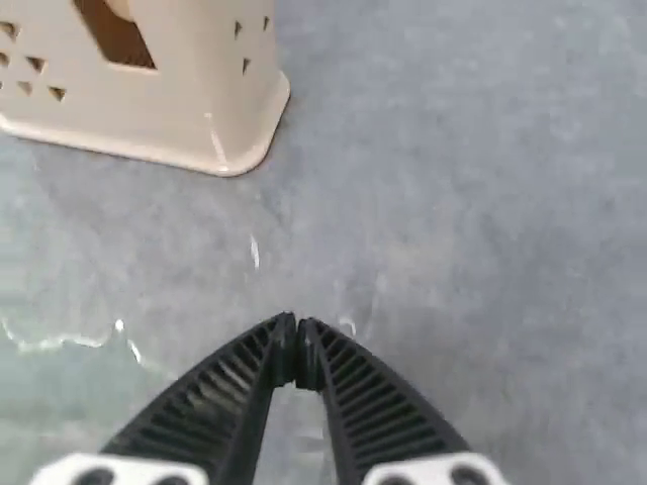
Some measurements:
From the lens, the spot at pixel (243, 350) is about 108mm away.
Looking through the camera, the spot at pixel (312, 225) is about 189mm away.
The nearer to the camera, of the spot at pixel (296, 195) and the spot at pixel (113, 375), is the spot at pixel (113, 375).
